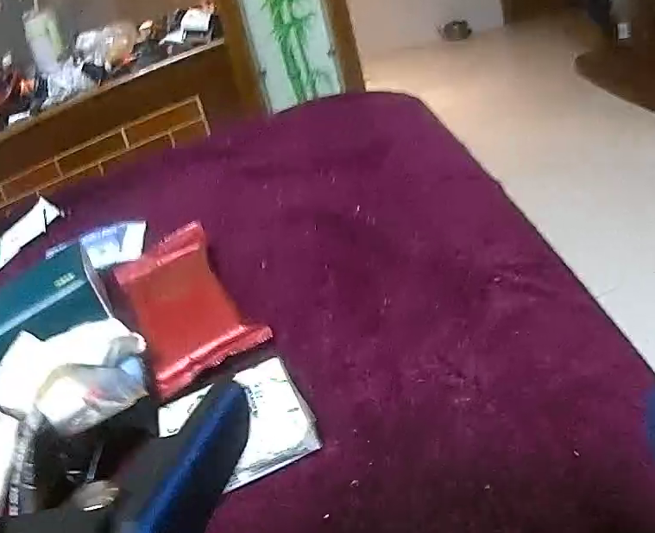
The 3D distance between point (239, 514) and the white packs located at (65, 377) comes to 11.6 centimeters.
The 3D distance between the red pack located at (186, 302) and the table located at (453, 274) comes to 17.8 centimeters.
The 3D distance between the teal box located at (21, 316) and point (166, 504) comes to 33.1 centimeters.
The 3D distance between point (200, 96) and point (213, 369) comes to 103.9 centimeters.
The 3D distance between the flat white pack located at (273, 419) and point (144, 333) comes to 14.3 centimeters.
